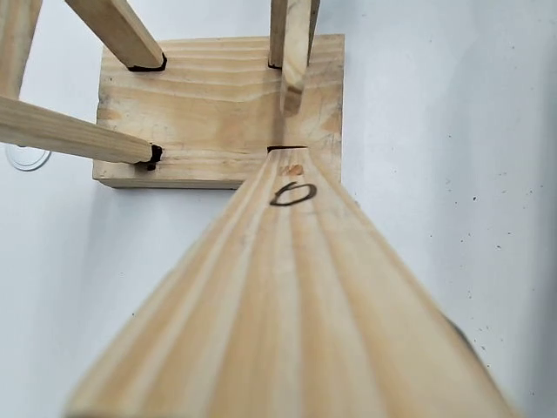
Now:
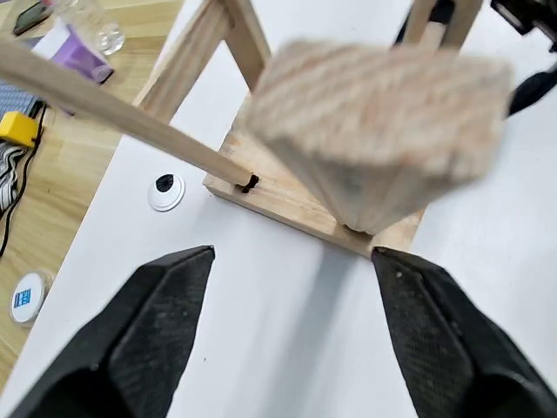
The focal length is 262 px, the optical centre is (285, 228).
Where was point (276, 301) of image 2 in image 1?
[196, 236]
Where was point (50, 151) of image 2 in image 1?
out of view
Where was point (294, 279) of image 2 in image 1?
[210, 209]
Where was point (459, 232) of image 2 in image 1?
[351, 129]
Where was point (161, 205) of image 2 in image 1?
[24, 164]
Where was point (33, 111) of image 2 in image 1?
out of view
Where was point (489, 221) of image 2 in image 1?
[374, 114]
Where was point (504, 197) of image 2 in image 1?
[384, 88]
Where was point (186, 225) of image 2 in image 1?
[67, 180]
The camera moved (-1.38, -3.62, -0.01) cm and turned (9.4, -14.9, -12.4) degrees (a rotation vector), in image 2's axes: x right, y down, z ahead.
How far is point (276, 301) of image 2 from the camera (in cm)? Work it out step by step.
Same point in image 1: (196, 236)
Lens distortion: small
Corrected for the turn = (196, 236) rotated by (-9.4, 14.9, 12.4) degrees = (262, 266)
Disparity in y = 266 - 301 = -35 px
Pixels from centre = 266 - 228 = 38 px
Depth = (focal length * move down - pixels from centre * move ahead) / disparity = (262 * (-3.62) - 38 * (-0.01)) / (-35) = (-948.44 - (-0.38)) / (-35) = -948.06 / (-35) = 27.1 cm
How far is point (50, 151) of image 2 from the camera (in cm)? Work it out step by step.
Same point in image 1: out of view, so can't triangulate
Depth ~ 49.8 cm
